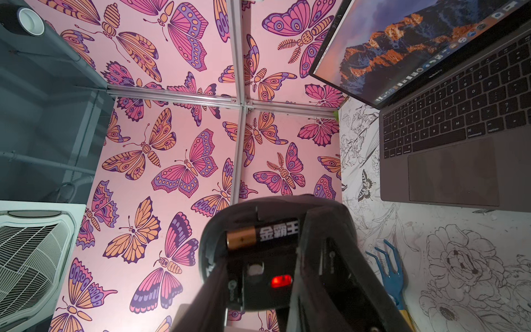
**How much farther forward along the tool axis is the laptop than the fingertips? (Unit: mm) Return JSON.**
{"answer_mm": 289}

**how much to move the arm left or right and up or down so it lines up with the laptop
(Unit: mm) Return JSON. Positive means left and down.**
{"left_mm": -300, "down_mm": -85}

